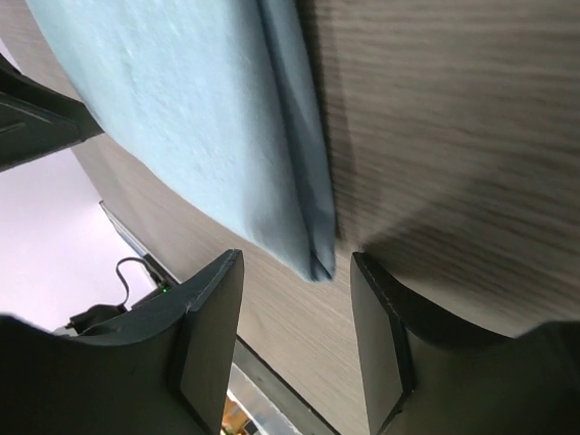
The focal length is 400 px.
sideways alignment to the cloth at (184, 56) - Left 3 centimetres.
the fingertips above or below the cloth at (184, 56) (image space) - Below.
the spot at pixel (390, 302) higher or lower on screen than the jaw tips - Lower.
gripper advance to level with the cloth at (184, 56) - 3 centimetres.
